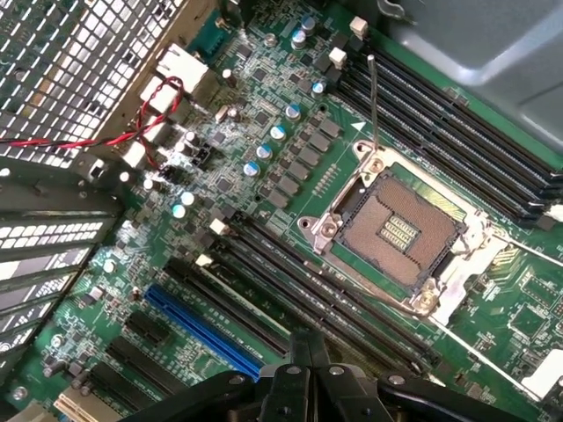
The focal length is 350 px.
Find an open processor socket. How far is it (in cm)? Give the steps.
Position in the image: (401, 228)
Opposite edges: (360, 287), (440, 181)
Span in the image = √((440 - 360)² + (287 - 181)²) = 133 px
True span ≈ 7.8 cm
Depth = focal length · true span / span in the image = 350 · 7.8 / 133 = 20.5 cm
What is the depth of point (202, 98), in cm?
20.1
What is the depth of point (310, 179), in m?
0.21
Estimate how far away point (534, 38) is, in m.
0.15
